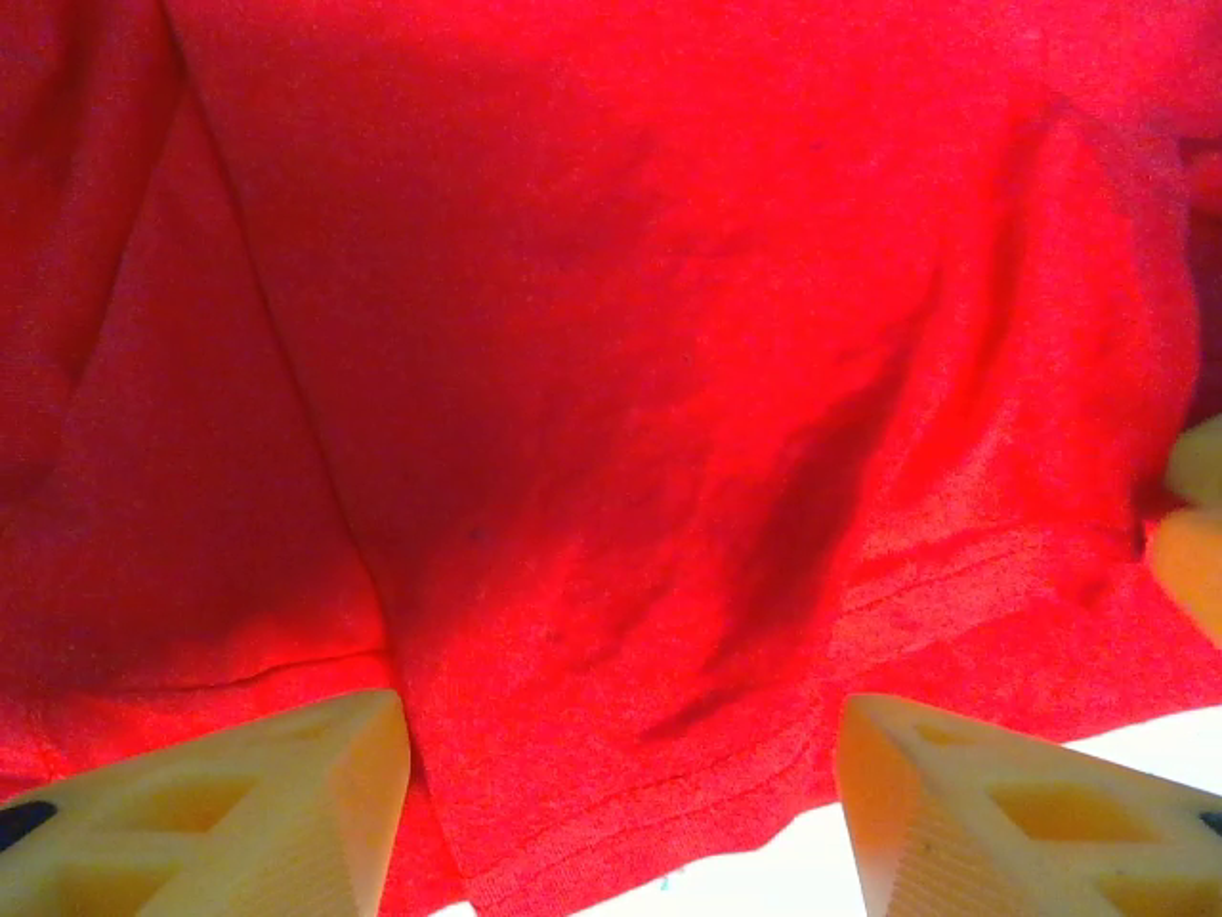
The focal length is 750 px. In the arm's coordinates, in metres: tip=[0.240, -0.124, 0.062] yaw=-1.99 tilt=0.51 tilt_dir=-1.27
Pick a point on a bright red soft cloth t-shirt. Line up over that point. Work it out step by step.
Bright red soft cloth t-shirt: pixel (631, 383)
Where the gripper would land: (542, 632)
Offset right in the picture ≈ 0.019 m
Offset up in the picture ≈ 0.041 m
Picture right, in the arm's axes = (cos(yaw), sin(yaw)) = (cos(-1.99), sin(-1.99)) = (-0.407, -0.913)
Picture up, in the arm's axes = (-sin(yaw), cos(yaw)) = (0.913, -0.407)
Move = offset right × picture right + offset up × picture up = 0.019 × (-0.407, -0.913) + 0.041 × (0.913, -0.407) = (0.030, -0.034) m
Target = tip + move = (0.240, -0.124) + (0.030, -0.034) = (0.270, -0.158) m
Length of the move = √(0.030² + (-0.034)²) = 0.045 m
Lined up to begin with (within 0.02 m)? 0.045 ≥ 0.02, so no
